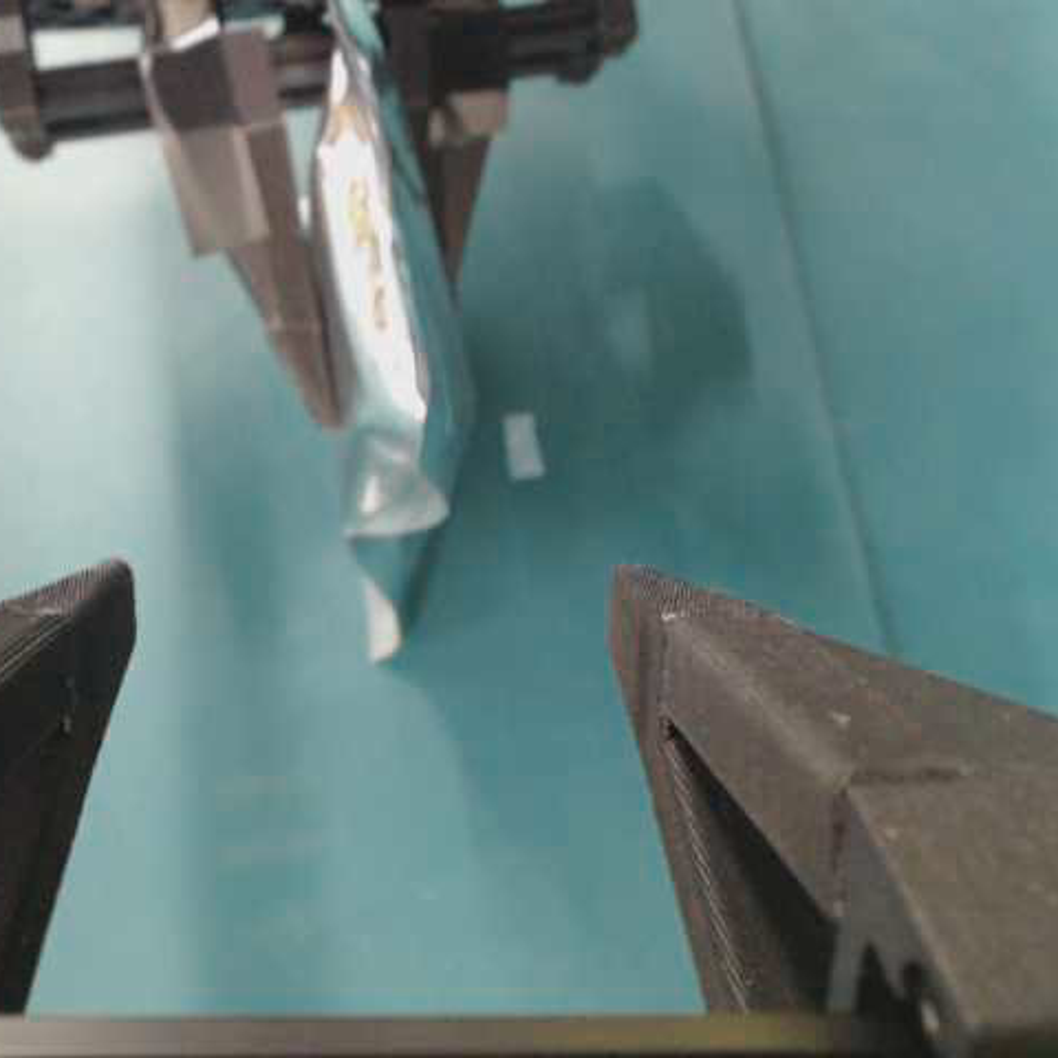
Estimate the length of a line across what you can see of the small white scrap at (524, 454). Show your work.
Physical size ≈ 1.9 cm
Edges: (519, 414), (527, 479)
Apparent size = √((527 − 519)² + (479 − 414)²) = 65 px
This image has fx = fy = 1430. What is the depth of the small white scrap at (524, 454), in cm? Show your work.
Distance from the camera = focal length × physical size / apparent size = 1430 × 1.9 / 65 = 41.8 cm
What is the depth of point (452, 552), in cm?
39.0
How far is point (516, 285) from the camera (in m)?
0.413
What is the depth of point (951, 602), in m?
0.386
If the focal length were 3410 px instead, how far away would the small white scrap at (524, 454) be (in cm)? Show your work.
Distance from the camera = focal length × physical size / apparent size = 3410 × 1.9 / 65 = 99.7 cm
